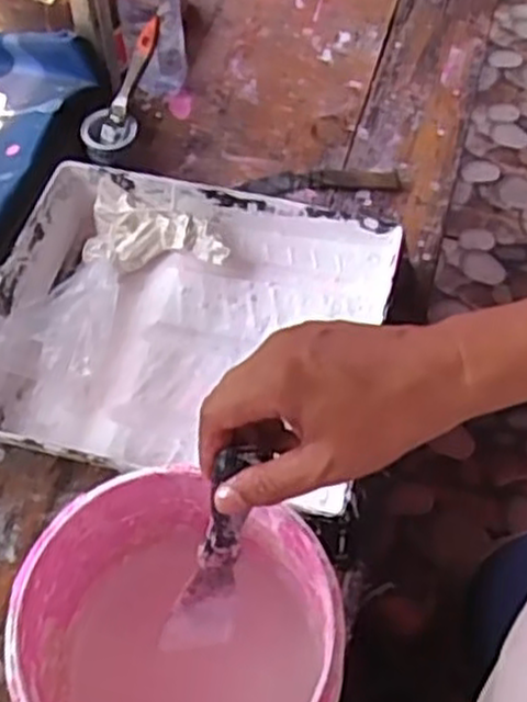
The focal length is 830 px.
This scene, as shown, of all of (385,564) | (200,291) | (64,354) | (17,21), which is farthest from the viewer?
(385,564)

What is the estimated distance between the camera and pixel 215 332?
29.69 inches

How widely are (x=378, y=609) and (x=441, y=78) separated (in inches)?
31.06

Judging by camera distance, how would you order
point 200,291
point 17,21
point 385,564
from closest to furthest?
point 200,291 < point 17,21 < point 385,564

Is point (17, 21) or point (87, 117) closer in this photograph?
point (87, 117)

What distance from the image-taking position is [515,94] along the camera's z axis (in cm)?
200.8

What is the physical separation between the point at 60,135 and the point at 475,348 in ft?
1.905

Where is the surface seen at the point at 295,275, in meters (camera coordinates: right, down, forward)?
(0.030, -0.073, 0.781)

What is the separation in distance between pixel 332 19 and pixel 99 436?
2.075 feet

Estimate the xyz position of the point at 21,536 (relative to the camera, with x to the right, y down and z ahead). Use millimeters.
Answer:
(-200, 151, 682)

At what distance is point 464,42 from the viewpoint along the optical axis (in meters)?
1.004

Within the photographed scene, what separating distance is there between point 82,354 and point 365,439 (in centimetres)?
35.1

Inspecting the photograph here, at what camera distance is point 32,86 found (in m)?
0.864

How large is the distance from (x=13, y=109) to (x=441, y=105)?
485mm

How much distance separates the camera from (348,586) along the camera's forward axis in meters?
0.671

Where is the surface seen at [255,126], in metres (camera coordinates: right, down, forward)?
(-0.011, -0.260, 0.935)

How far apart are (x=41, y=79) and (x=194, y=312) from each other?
1.133 feet

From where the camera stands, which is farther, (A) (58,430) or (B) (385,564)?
(B) (385,564)

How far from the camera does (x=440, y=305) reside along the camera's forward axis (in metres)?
1.634

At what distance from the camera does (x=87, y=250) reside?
810mm

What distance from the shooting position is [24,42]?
86.5 centimetres

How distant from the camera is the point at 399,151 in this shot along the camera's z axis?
91.6 centimetres

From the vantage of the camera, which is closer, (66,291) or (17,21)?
(66,291)
